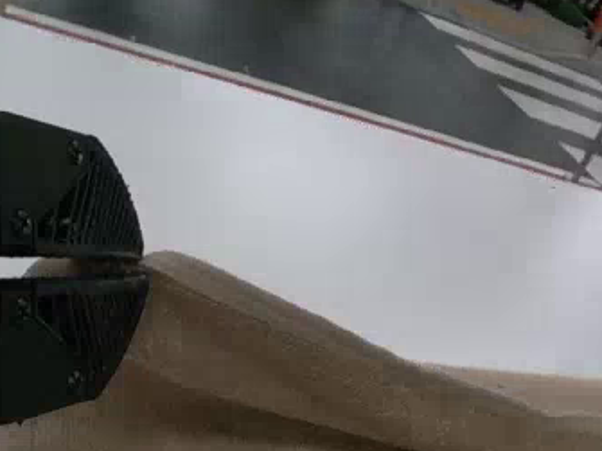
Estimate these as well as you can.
depth to the point at (180,15):
148 inches
more distant: the point at (256,128) or the point at (475,415):
the point at (256,128)
extra camera distance the point at (532,164) compared to the point at (529,196):
121 inches
